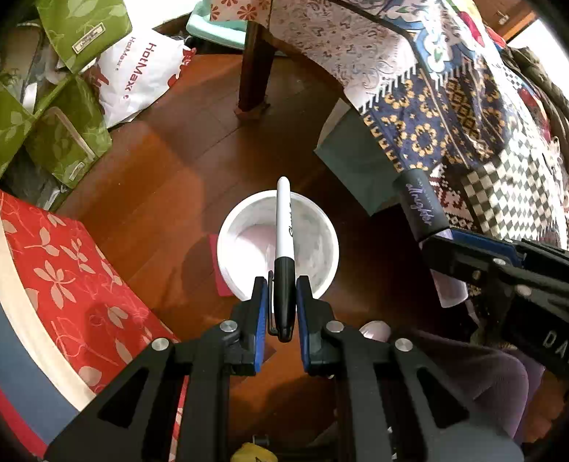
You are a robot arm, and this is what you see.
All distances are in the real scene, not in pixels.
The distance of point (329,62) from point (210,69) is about 53.8 centimeters.
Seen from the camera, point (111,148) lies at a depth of 45.9 centimeters.
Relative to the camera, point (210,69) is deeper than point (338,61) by 34.1 centimeters.
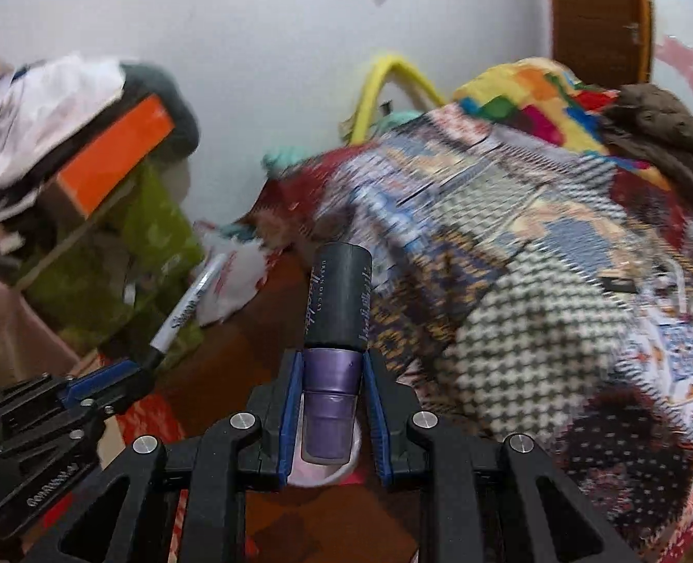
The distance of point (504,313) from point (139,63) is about 88.9 centimeters.
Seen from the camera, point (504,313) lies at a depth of 35.9 centimeters.
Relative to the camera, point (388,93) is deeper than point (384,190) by 84.8 centimeters.
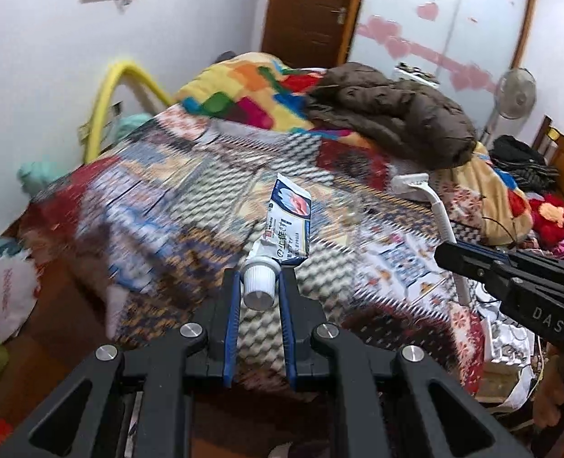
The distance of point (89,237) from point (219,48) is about 217.4 centimeters.
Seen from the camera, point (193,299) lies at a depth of 43.6 centimeters.
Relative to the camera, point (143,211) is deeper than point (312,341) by 35.0 centimeters.
